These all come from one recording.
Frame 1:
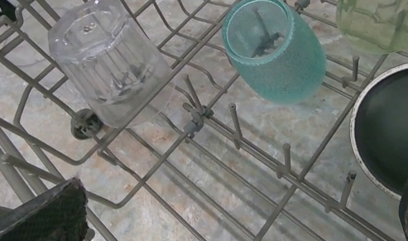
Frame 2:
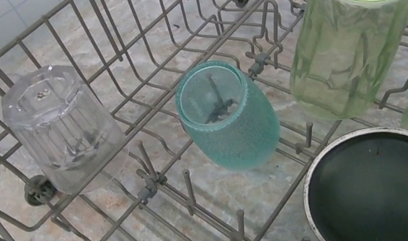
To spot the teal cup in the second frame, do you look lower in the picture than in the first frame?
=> yes
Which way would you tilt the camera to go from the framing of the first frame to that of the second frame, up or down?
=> up
